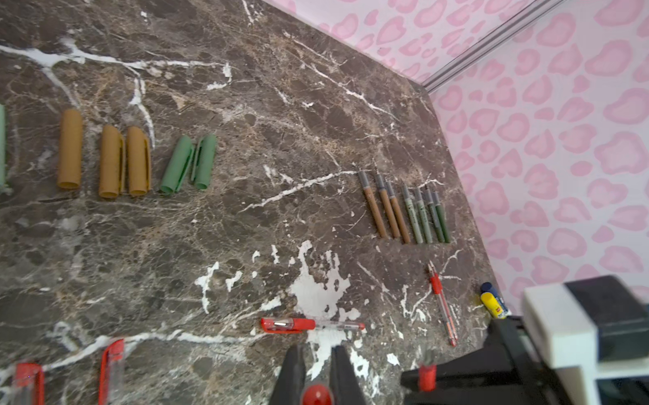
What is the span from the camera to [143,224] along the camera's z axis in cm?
23.3

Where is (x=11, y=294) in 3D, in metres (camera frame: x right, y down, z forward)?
(-0.200, 0.055, 0.170)

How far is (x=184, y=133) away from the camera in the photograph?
28.5 cm

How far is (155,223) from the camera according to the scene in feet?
0.786

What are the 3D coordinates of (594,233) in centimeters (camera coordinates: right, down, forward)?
(62.8, 6.8, 66.6)

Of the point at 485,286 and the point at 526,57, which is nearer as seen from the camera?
the point at 485,286

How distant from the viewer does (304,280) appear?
327 mm

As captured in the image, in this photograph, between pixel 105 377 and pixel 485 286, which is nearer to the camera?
pixel 105 377

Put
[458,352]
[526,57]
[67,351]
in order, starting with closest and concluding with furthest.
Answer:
[67,351] → [458,352] → [526,57]

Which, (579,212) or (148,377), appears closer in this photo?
(148,377)

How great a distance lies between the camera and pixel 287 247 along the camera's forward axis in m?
0.326

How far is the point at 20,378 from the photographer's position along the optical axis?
0.520 ft

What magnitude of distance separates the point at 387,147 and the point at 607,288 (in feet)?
1.483

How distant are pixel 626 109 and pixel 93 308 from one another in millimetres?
957

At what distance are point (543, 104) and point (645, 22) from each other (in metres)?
0.202

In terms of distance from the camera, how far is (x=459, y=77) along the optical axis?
84.9 cm

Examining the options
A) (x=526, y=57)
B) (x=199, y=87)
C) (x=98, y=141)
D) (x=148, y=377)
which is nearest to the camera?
(x=148, y=377)

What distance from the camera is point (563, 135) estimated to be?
0.693 m

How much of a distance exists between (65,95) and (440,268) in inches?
23.45

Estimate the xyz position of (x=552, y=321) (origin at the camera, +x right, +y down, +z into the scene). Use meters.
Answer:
(0.119, 0.058, 0.148)

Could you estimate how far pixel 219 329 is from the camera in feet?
0.811

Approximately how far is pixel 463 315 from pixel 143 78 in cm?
63.7

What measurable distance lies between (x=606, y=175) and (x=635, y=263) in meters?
0.186
